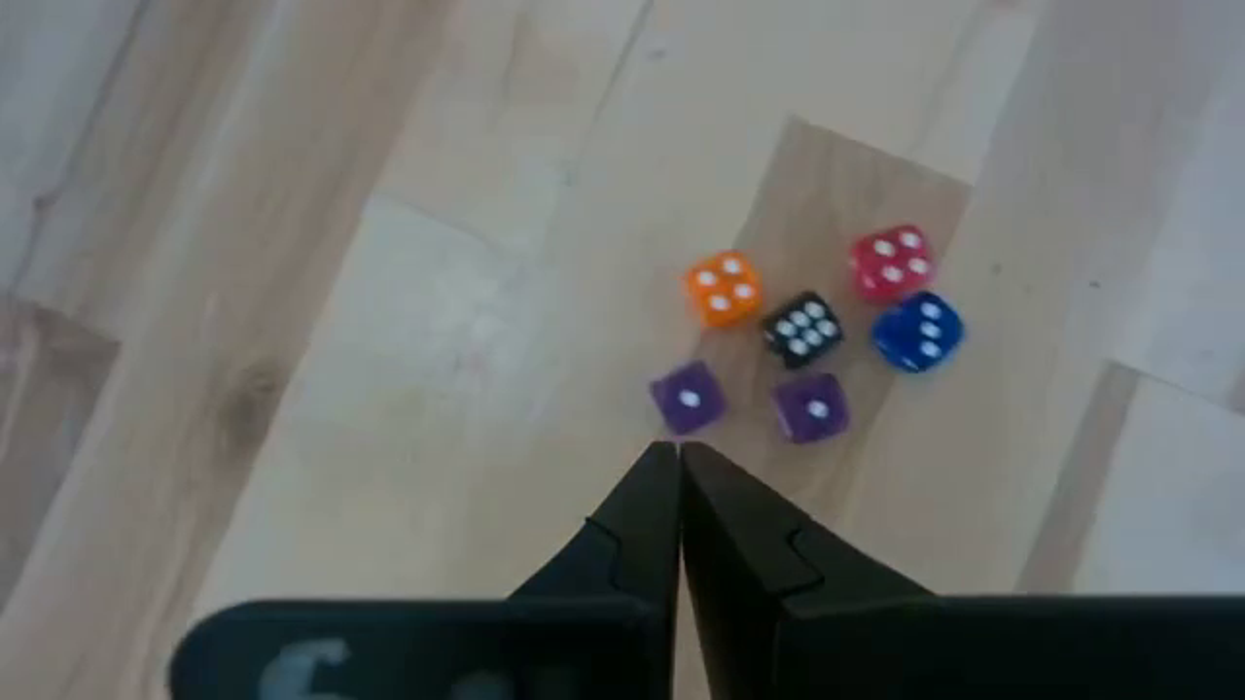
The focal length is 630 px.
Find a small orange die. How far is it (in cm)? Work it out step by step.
Position in the image: (724, 282)
Edges: (710, 258), (741, 319)
Size in pixels = sqrt((741 - 710)^2 + (319 - 258)^2) = 68 px
Physical size ≈ 1.5 cm
Depth = focal length * physical size / size in pixels = 630 * 1.5 / 68 = 13.9 cm
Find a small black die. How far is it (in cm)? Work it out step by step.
Position in the image: (802, 327)
Edges: (771, 351), (831, 311)
Size in pixels = sqrt((831 - 771)^2 + (351 - 311)^2) = 72 px
Physical size ≈ 1.5 cm
Depth = focal length * physical size / size in pixels = 630 * 1.5 / 72 = 13.1 cm
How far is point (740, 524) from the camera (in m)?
0.074
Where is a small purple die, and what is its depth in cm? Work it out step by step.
Position in the image: (810, 399)
Edges: (780, 418), (844, 397)
Size in pixels = sqrt((844 - 780)^2 + (418 - 397)^2) = 67 px
Physical size ≈ 1.4 cm
Depth = focal length * physical size / size in pixels = 630 * 1.4 / 67 = 13.2 cm
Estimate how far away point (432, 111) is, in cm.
15.5
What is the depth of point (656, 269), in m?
0.151
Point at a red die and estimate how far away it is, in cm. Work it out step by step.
Position in the image: (891, 265)
Edges: (881, 231), (902, 298)
Size in pixels = sqrt((902 - 881)^2 + (298 - 231)^2) = 70 px
Physical size ≈ 1.5 cm
Depth = focal length * physical size / size in pixels = 630 * 1.5 / 70 = 13.5 cm
